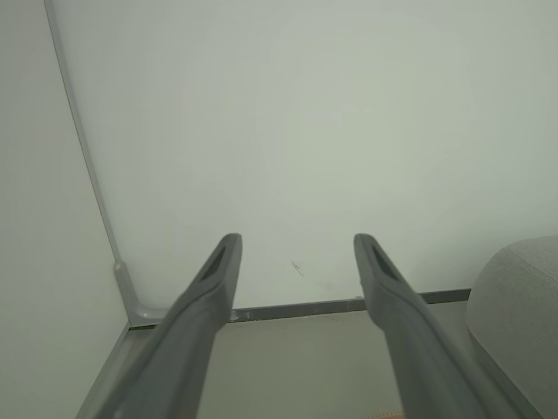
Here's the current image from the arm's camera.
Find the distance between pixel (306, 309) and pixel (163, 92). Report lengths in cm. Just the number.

74.3

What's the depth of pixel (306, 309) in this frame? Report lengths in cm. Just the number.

91.4

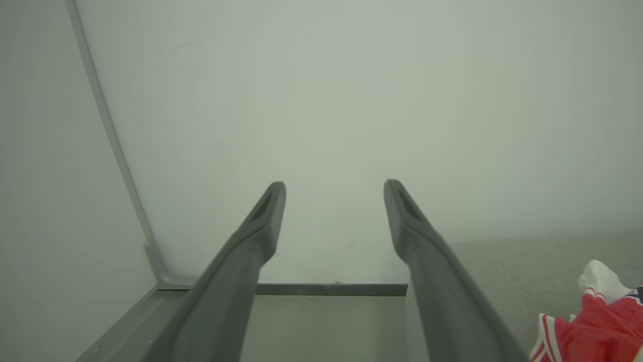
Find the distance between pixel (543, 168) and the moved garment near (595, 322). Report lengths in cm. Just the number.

57.6

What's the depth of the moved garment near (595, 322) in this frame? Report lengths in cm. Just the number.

19.7

